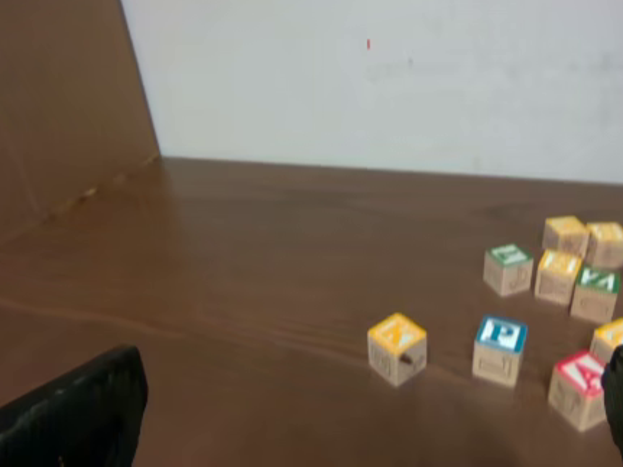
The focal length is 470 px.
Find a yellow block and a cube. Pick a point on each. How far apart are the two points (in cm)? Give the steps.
Yellow block: pixel (398, 331), depth ~ 32.1 cm
Cube: pixel (577, 393), depth ~ 27.5 cm
Gap across the image ~ 10.6 cm
Depth gap = 32.1 - 27.5 = 4.6 cm
Straight-line distance = sqrt(gap across the image**2 + depth gap**2) = sqrt(10.6**2 + 4.6**2) = 11.6 cm
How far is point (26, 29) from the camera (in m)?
0.511
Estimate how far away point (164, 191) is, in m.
0.623
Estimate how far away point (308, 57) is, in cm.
61.2
